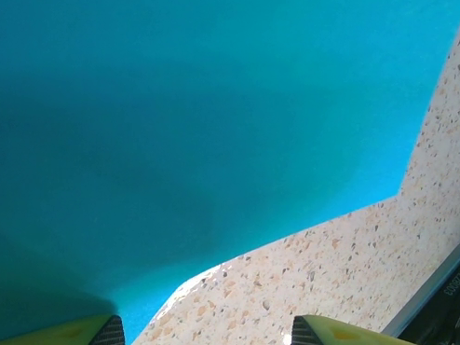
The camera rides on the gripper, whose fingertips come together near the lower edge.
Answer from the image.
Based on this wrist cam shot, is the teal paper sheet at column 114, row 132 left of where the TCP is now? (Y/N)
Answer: Y
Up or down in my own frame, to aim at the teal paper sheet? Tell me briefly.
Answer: Looks like up.
